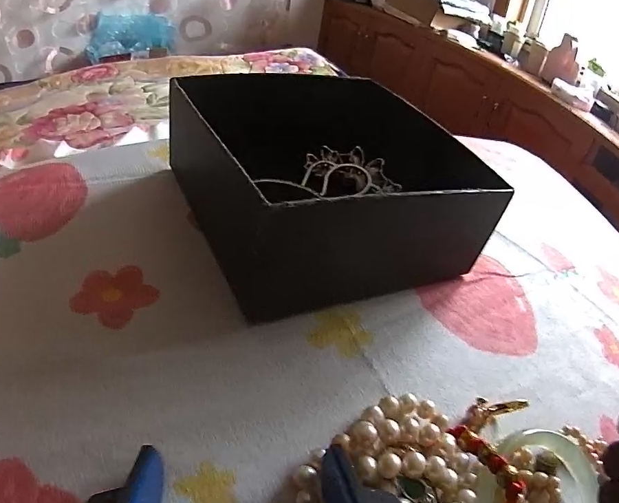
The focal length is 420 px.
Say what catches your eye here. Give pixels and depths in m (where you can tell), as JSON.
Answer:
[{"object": "thin metal necklace", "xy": [344, 171]}, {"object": "white cloth", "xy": [4, 364], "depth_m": 0.121}, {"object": "low wooden cabinet", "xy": [520, 95], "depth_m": 1.236}, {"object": "pale green bangle", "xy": [554, 467]}]

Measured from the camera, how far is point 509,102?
4.180 ft

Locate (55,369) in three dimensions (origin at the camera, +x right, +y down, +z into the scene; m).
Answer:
(-0.089, 0.039, 0.125)

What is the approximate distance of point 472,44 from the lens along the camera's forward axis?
144.7 cm

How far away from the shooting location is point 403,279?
186mm

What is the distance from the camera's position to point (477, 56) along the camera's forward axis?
4.397 feet

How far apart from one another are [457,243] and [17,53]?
197.6cm

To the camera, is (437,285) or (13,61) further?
(13,61)

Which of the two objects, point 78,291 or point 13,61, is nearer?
point 78,291

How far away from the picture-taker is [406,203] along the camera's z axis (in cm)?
15.0

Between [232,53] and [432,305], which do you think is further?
[232,53]

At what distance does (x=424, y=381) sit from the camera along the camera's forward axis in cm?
15.7

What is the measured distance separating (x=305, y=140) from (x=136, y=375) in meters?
0.172

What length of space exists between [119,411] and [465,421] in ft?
0.417

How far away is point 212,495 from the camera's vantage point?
0.351ft

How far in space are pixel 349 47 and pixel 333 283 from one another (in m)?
2.047

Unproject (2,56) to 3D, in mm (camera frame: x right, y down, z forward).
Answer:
(-1240, -952, 1347)

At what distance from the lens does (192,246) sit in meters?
0.187
